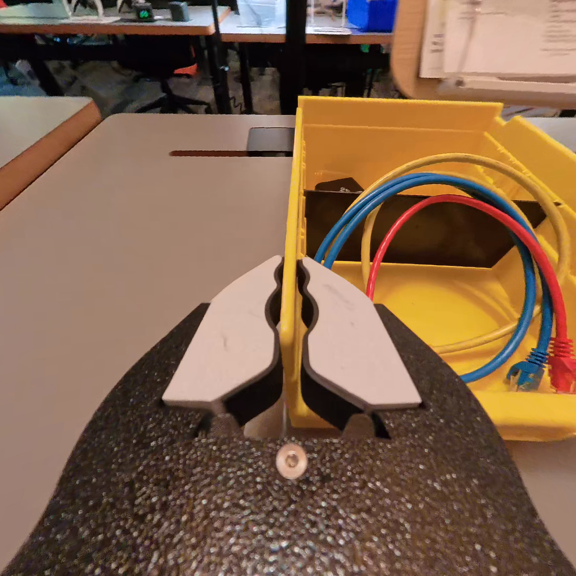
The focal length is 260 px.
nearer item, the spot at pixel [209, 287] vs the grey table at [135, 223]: The spot at pixel [209, 287]
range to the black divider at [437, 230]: 9 inches
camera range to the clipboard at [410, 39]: 11 inches
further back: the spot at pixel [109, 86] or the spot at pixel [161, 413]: The spot at pixel [109, 86]
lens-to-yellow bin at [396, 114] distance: 11 inches
